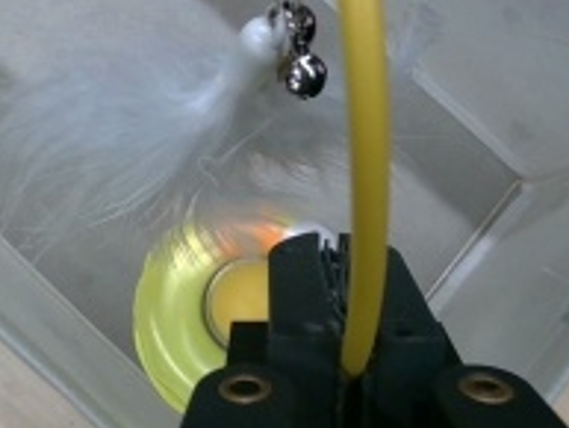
camera range to the point at x=313, y=125 = 42 centimeters.
measured depth of the point at x=446, y=184 = 44 centimeters.
closest to lens, the point at x=517, y=293 or the point at x=13, y=146 = The point at x=517, y=293.
